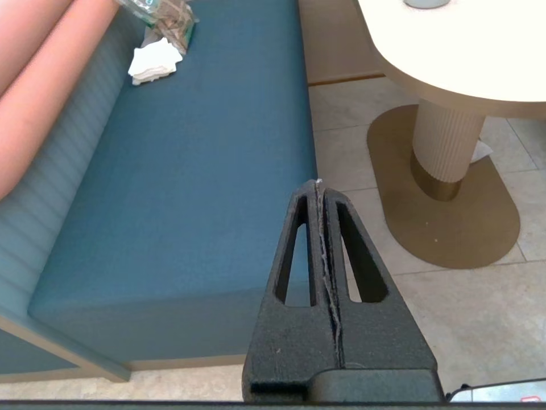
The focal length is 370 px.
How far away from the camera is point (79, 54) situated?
0.754 metres

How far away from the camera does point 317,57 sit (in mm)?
1549

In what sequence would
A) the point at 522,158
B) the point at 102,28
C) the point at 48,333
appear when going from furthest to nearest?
the point at 522,158 > the point at 102,28 > the point at 48,333

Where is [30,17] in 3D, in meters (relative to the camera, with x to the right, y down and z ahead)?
(-0.419, -0.323, 0.653)

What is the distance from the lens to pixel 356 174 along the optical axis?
49.45 inches

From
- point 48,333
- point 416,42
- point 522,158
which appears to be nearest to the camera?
point 416,42

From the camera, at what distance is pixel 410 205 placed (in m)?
1.132

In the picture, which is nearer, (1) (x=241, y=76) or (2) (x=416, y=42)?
(2) (x=416, y=42)

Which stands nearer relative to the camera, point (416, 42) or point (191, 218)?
point (416, 42)

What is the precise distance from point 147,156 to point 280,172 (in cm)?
28.6

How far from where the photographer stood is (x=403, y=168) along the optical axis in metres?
1.230

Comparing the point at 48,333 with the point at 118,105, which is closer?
the point at 48,333

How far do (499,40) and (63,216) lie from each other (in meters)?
0.728

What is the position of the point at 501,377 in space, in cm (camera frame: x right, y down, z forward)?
(52.1, 39.2, 81.9)

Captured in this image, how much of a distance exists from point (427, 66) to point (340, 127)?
1054mm

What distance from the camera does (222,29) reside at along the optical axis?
1.076 m

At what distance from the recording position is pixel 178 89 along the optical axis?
91.7cm

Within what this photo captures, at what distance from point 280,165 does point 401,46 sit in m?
0.330

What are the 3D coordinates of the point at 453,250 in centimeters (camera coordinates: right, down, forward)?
(50.2, 12.6, 101.7)

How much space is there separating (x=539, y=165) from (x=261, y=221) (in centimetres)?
105.3

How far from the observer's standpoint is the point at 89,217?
68.3 cm

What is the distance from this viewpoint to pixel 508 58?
1.217 ft

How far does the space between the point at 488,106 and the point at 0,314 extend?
2.192ft
